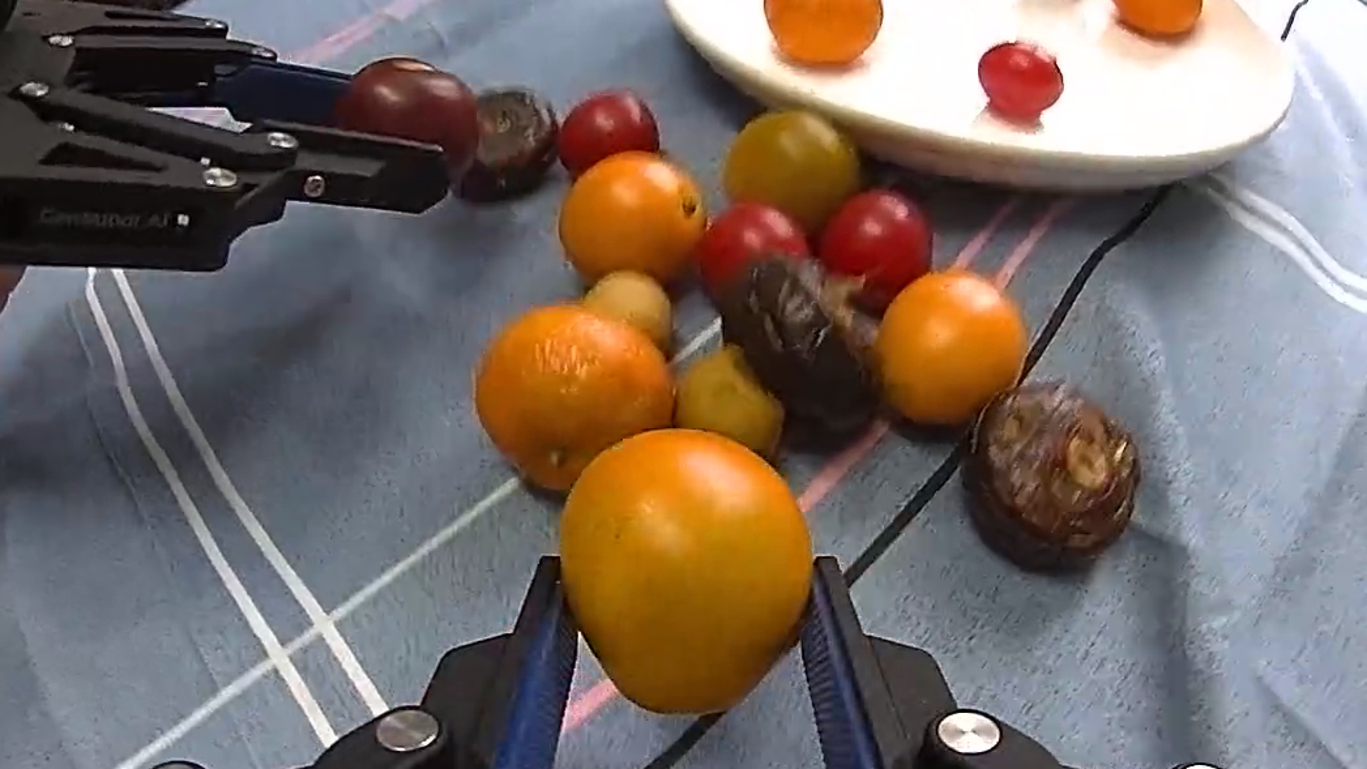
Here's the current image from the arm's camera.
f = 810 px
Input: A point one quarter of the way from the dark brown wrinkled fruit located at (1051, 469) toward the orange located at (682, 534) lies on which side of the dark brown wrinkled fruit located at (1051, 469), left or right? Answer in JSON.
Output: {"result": "left"}
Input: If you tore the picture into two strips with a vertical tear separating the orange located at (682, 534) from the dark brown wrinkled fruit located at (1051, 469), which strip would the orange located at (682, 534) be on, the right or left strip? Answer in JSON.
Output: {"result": "left"}
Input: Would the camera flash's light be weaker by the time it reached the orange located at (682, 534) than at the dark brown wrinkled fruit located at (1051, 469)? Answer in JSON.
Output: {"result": "no"}
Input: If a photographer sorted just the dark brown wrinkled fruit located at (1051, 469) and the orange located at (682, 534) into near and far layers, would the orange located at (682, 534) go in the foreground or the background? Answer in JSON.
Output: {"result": "the foreground"}
